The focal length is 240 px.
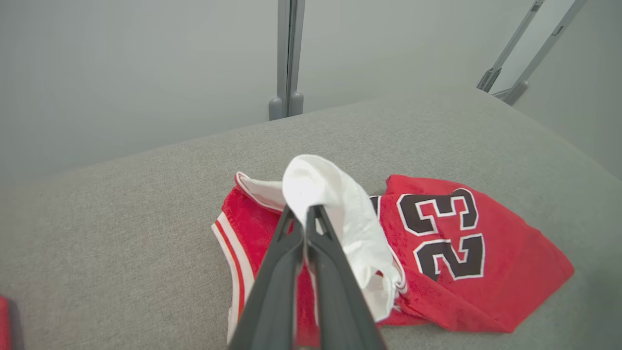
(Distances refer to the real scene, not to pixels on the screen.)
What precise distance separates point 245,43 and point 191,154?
0.331 meters

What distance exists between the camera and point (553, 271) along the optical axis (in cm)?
24.1

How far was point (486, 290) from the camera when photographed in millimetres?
216

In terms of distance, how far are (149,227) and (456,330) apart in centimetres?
30.5

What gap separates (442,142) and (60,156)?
773 mm

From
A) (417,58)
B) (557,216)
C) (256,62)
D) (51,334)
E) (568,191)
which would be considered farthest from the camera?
(417,58)

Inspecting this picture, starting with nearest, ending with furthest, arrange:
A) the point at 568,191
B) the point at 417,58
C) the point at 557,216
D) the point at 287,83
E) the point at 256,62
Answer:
1. the point at 557,216
2. the point at 568,191
3. the point at 256,62
4. the point at 287,83
5. the point at 417,58

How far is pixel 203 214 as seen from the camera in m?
0.262

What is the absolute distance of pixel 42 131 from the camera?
1.473 ft

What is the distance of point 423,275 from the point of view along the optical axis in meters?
0.192

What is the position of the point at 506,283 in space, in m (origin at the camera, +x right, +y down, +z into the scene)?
(0.189, 0.108, 0.224)

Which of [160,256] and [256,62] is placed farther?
[256,62]

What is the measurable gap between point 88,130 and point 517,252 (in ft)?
2.458

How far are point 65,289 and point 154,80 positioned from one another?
0.432 metres

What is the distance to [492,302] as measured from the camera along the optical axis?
21.4 centimetres

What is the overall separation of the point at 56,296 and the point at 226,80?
499 millimetres

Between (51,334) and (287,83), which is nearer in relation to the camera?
(51,334)

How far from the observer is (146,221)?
251mm

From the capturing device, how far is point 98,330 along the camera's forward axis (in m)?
0.180

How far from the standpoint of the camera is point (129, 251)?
226 mm

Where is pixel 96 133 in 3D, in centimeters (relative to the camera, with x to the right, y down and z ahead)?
(-46.5, -8.3, 50.5)

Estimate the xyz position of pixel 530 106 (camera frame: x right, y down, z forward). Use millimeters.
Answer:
(905, -268, 951)
